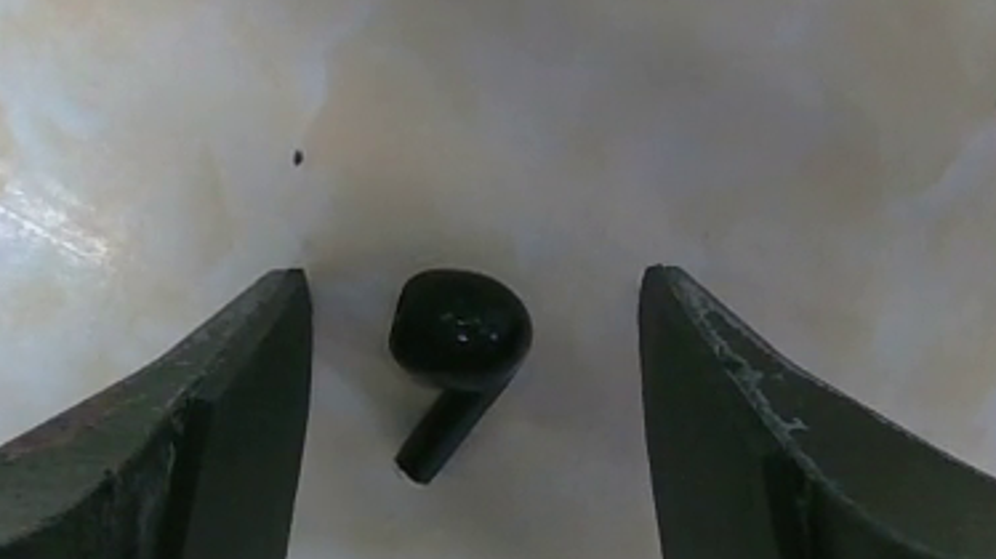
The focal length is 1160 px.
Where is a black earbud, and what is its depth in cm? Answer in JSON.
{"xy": [459, 339], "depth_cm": 15.5}
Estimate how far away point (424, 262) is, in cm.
15.3
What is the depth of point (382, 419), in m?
0.158
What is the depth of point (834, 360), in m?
0.165
